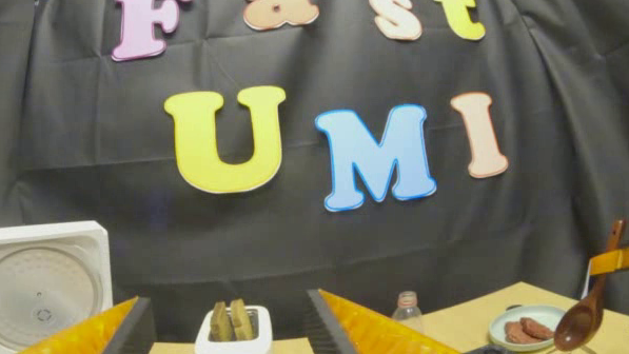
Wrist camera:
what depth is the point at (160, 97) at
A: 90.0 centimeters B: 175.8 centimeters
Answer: A: 90.0 centimeters
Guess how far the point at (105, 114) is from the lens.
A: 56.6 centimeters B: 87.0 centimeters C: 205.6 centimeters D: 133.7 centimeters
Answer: B: 87.0 centimeters
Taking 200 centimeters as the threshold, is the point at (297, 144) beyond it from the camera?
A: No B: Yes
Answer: A: No
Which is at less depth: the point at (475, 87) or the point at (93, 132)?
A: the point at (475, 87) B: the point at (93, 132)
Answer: B: the point at (93, 132)
